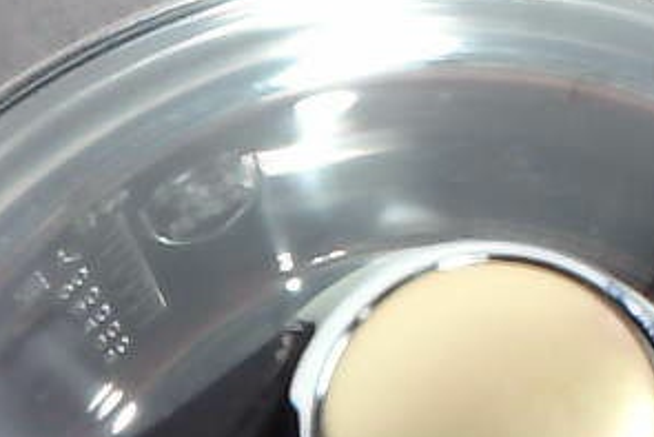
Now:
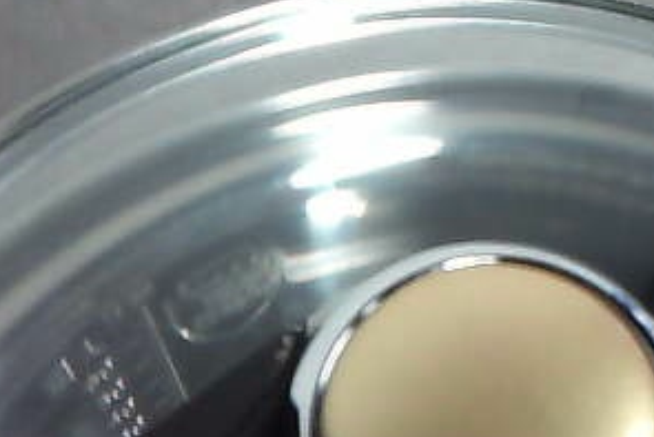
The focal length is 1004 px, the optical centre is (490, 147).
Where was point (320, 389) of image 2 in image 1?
moved
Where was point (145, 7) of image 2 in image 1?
out of view
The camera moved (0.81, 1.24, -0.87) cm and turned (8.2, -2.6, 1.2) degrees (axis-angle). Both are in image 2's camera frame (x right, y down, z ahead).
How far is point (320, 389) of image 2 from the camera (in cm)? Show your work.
In image 1: it moved, so can't triangulate
Depth by eye ≈ 10.2 cm
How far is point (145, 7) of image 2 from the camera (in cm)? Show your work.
In image 1: out of view, so can't triangulate
Depth by eye ≈ 44.6 cm
